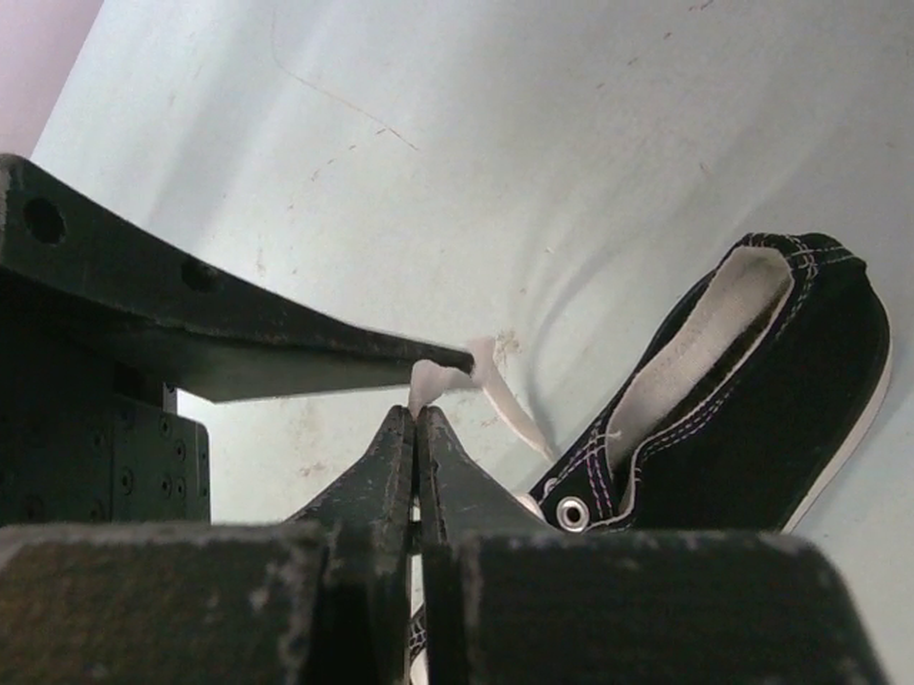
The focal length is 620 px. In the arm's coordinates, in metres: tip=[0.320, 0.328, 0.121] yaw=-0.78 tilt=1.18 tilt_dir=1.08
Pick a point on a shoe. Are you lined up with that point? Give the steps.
Shoe: pixel (721, 438)
Spot straight below the gripper: (582, 436)
Gap right in the picture: about 0.056 m
Gap up in the picture: about -0.004 m
Picture right, in the arm's axes = (cos(yaw), sin(yaw)) = (cos(-0.78), sin(-0.78)) = (0.711, -0.703)
Picture up, in the arm's axes = (-sin(yaw), cos(yaw)) = (0.703, 0.711)
Move = gap right * picture right + gap up * picture up = 0.056 * (0.711, -0.703) + (-0.004) * (0.703, 0.711) = (0.037, -0.042) m
Target = tip + move = (0.320, 0.328) + (0.037, -0.042) = (0.357, 0.286) m
Length of the move = sqrt(0.037^2 + (-0.042)^2) = 0.056 m
Lined up (within 0.02 m)? 0.056 >= 0.02, so no
